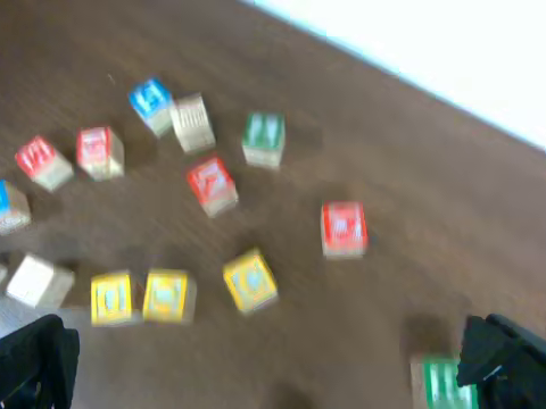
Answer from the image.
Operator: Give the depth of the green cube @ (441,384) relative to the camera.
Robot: approximately 23.4 cm
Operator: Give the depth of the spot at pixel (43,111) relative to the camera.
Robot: approximately 37.1 cm
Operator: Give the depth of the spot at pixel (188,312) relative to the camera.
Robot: approximately 27.3 cm
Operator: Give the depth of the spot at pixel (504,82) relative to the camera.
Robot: approximately 30.0 cm
